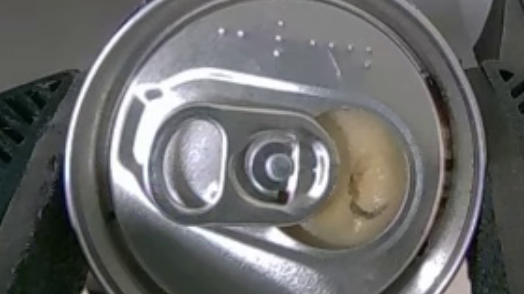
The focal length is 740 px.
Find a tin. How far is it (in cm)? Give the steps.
Pixel: (274, 165)
Edges: (66, 167), (483, 167)
Apparent size = 483 − 66 = 417 px
Actual size ≈ 5.5 cm
Distance = focal length × actual size / apparent size = 740 × 5.5 / 417 = 9.8 cm
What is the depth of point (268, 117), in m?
0.10
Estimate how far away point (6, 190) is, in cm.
8.9
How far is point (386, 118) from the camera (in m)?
0.10
